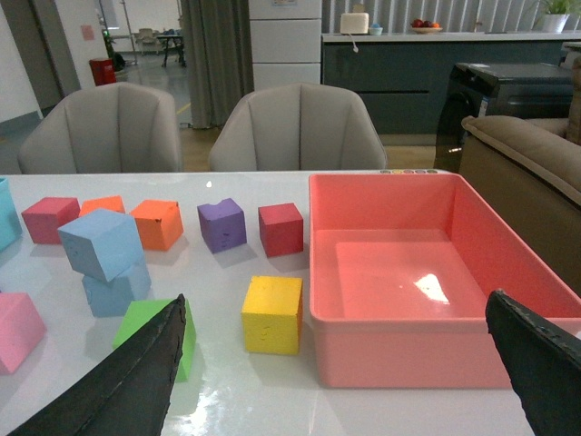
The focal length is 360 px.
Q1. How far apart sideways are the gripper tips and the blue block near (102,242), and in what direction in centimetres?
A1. left: 22.4

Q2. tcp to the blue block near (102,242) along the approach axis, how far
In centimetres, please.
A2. 26.6

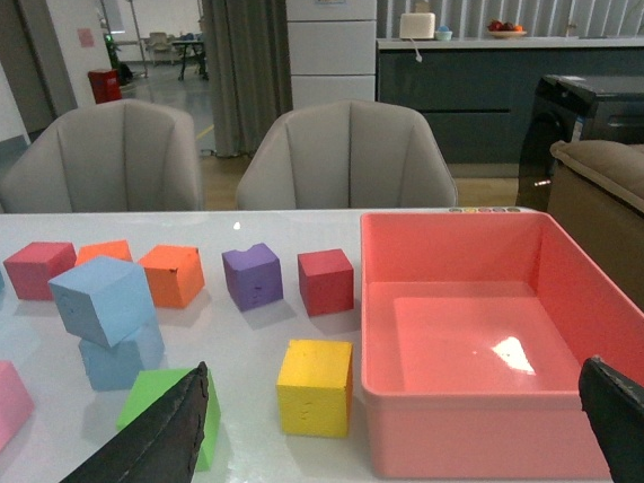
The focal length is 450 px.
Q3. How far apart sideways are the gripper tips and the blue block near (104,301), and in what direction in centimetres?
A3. left: 22.4

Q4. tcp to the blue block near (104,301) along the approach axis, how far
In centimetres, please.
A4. 26.5

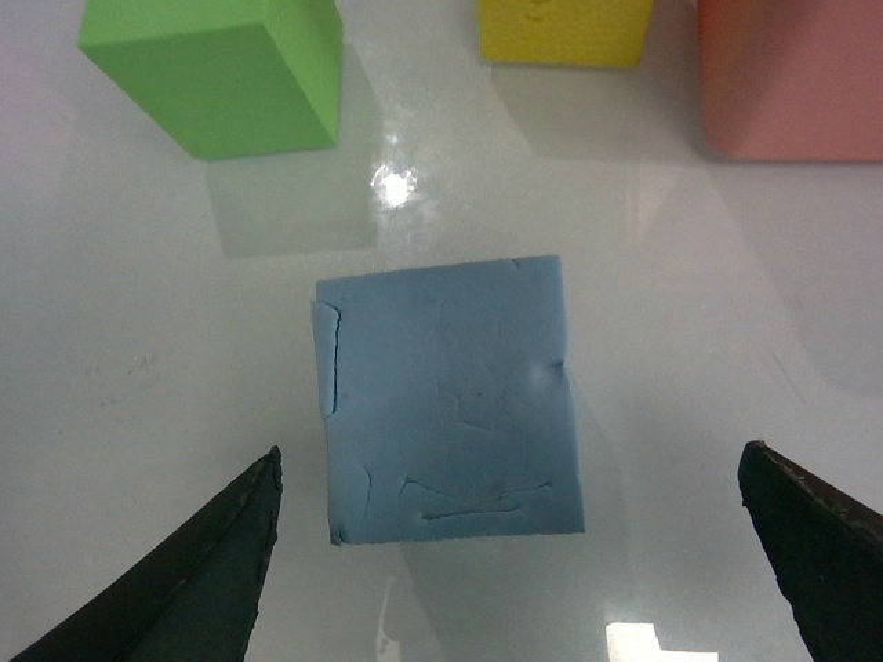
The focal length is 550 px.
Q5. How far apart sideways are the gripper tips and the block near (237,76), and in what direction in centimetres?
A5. left: 7.4

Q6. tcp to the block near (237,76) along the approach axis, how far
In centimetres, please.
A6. 11.7

